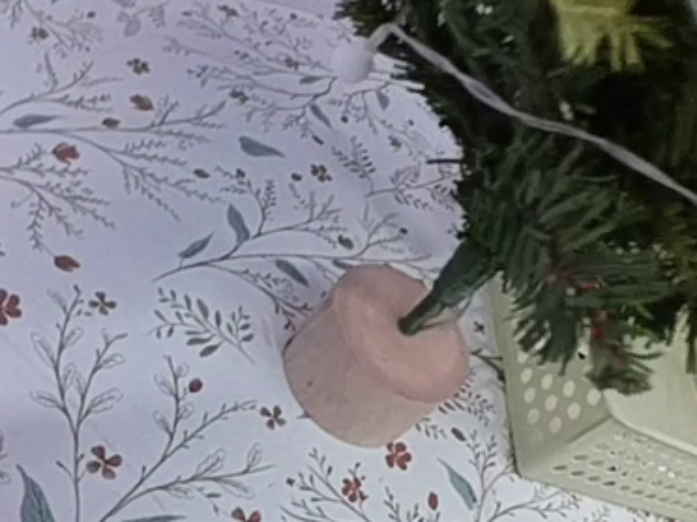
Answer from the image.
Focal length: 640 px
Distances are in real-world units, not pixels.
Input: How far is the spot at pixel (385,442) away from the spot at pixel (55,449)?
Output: 153 mm
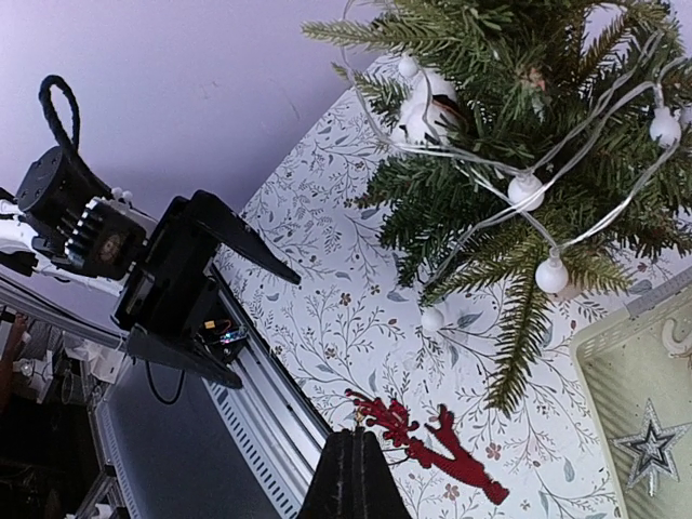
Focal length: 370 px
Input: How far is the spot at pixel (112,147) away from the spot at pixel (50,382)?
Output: 970 mm
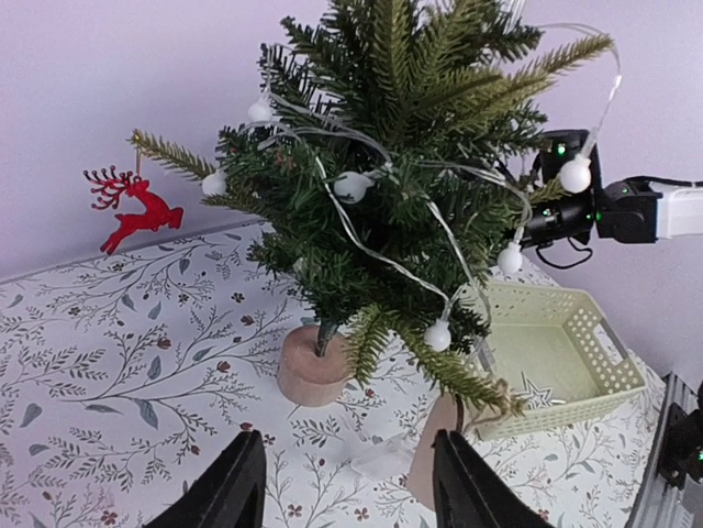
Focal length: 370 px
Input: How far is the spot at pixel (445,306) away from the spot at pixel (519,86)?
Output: 123 mm
